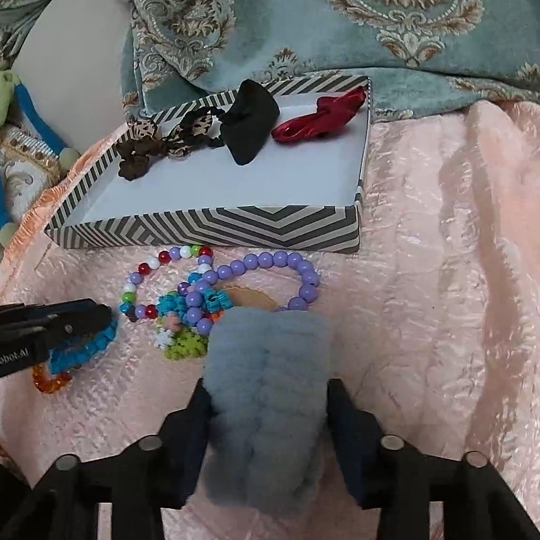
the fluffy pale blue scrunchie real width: 4.1 cm
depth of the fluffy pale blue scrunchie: 10.5 cm
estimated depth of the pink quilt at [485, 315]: 11.2 cm
